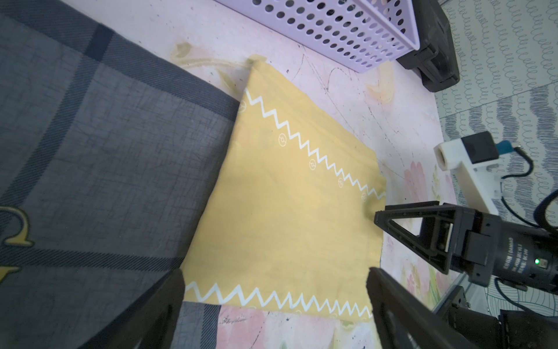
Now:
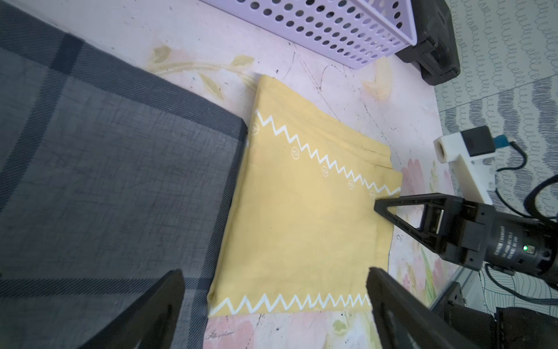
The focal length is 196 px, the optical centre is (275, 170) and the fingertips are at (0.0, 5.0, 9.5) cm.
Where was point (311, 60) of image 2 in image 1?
[319, 63]
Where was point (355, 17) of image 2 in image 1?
[362, 22]
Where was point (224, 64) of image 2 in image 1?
[239, 61]
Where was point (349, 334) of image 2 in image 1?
[356, 330]
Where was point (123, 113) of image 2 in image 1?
[147, 99]
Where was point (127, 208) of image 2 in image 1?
[148, 189]
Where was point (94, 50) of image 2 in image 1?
[123, 40]
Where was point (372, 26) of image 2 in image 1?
[378, 30]
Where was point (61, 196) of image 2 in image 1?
[89, 174]
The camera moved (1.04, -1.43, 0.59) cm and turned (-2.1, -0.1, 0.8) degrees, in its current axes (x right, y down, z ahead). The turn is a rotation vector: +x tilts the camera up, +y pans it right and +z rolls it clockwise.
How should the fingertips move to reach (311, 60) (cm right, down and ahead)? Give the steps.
In image 1: (319, 63)
Lens distortion: small
Corrected for the turn = (319, 63) rotated by (2.1, 0.1, -0.8) degrees = (319, 53)
Parallax in x = 319 - 311 = 8 px, too small to triangulate
Depth ~ 25.9 cm
Right of the camera ~ 4.7 cm
Down from the camera ~ -13.5 cm
From the fingertips = (right, down, depth) - fingertips = (4.7, -13.5, 25.9) - (0.0, 5.0, 9.5) = (4.7, -18.5, 16.4) cm
If I closed now, would that point be between the fingertips? no
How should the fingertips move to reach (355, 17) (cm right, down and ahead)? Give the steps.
In image 1: (362, 22)
Lens distortion: small
Corrected for the turn = (362, 22) rotated by (2.1, 0.1, -0.8) degrees = (363, 9)
Parallax in x = 363 - 355 = 8 px, too small to triangulate
Depth ~ 21.1 cm
Right of the camera ~ 8.6 cm
Down from the camera ~ -15.4 cm
From the fingertips = (right, down, depth) - fingertips = (8.6, -15.4, 21.1) - (0.0, 5.0, 9.5) = (8.6, -20.4, 11.6) cm
If I closed now, would that point be between the fingertips? no
